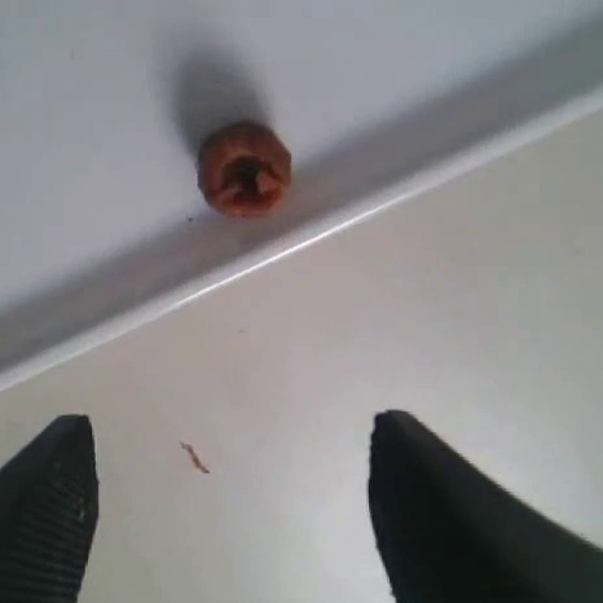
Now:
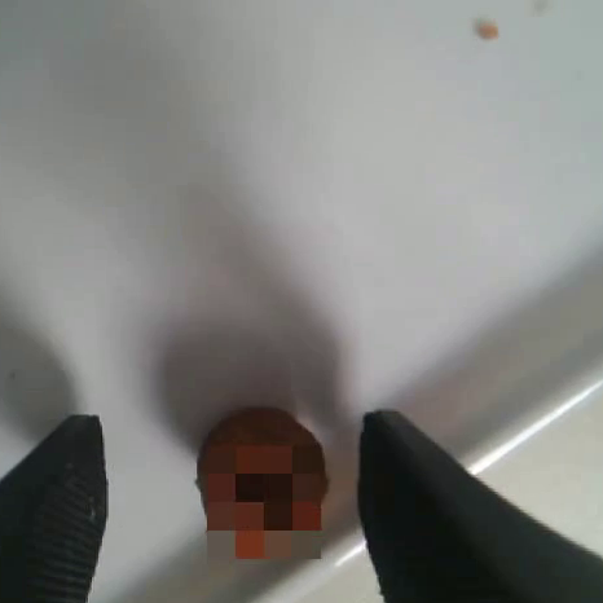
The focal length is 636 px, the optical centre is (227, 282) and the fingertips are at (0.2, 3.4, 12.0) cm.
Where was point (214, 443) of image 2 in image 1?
[207, 146]
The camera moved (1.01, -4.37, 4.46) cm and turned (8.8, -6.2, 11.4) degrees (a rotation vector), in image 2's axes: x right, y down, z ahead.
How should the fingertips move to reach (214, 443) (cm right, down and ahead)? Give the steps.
Match in image 1: (207, 146)
Lens distortion: small
Corrected for the turn = (207, 146) rotated by (-8.8, 6.2, -11.4) degrees = (259, 245)
Shift in y = 245 - 443 = -198 px
Pixels from centre = 245 - 282 = -37 px
Depth = (focal length · move down - pixels from centre · move ahead) / shift = (636 · (-4.37) - (-37) · 4.46) / (-198) = (-2779.32 - (-165.02)) / (-198) = -2614.3 / (-198) = 13.2 cm
Right of the camera = (x - centre x) · depth / focal length = (214 - 227) · 13.2 / 636 = -0.3 cm
Down from the camera = (y - centre y) · depth / focal length = (443 - 282) · 13.2 / 636 = 3.3 cm
Offset = (right, down, depth) - fingertips = (-0.3, 3.3, 13.2) - (0.2, 3.4, 12.0) = (-0.5, -0.1, 1.2) cm
Between the fingers? maybe
